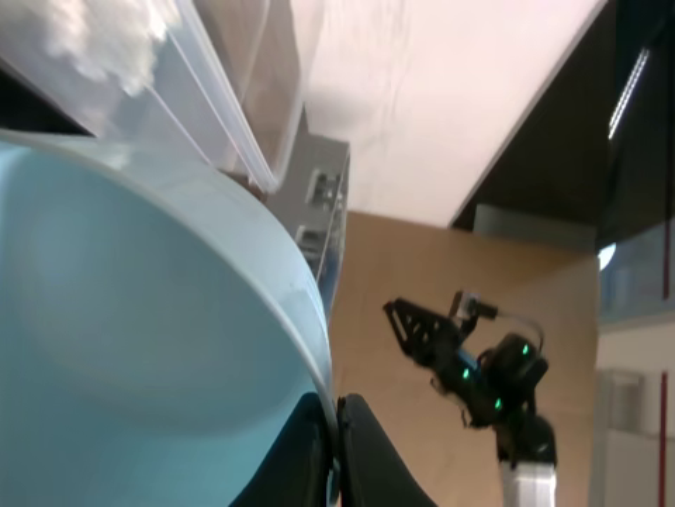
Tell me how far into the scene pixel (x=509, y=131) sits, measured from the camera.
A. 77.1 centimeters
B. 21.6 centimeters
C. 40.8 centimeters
A
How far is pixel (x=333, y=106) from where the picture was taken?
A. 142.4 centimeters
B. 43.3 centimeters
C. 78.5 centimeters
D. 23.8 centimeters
C
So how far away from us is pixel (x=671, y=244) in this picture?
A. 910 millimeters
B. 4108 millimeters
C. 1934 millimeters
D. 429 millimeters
C
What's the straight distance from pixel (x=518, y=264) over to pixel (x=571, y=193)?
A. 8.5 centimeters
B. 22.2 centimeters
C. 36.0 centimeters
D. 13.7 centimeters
B
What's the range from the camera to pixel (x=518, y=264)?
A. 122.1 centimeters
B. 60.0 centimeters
A
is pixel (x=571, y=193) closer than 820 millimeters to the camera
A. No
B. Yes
A
